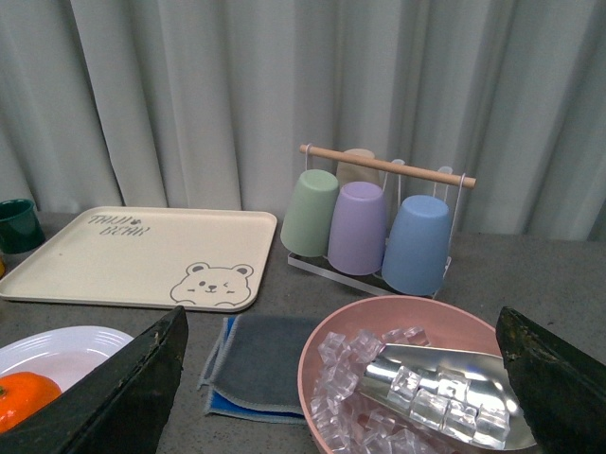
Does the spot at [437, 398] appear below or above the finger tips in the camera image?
The spot at [437, 398] appears below the finger tips in the camera image.
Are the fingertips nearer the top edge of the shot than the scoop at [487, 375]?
Yes.
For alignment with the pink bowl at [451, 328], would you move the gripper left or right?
Right, no doubt.
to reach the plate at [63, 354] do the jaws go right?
no
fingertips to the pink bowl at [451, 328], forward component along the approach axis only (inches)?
Roughly 8.0 in.
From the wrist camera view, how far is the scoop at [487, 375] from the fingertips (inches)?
10.4 in.
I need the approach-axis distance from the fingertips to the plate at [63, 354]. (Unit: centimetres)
Around 21.8 cm forward.
